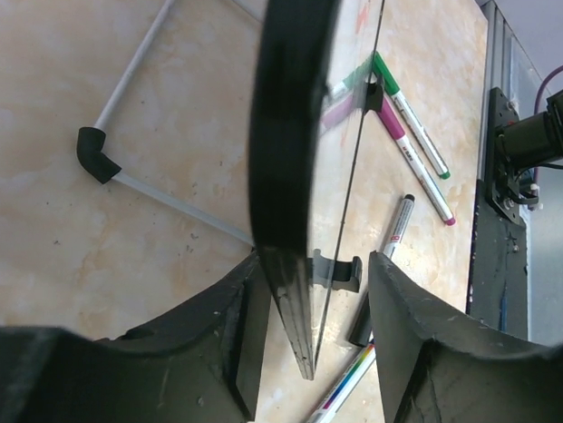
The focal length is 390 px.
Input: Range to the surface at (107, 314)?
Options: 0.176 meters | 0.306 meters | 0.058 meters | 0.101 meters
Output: 0.176 meters
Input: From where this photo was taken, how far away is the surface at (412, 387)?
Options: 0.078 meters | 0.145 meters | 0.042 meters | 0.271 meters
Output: 0.078 meters
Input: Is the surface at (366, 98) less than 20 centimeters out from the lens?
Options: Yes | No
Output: No
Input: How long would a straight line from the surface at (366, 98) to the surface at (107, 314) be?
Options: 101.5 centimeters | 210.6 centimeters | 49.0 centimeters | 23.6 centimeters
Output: 23.6 centimeters
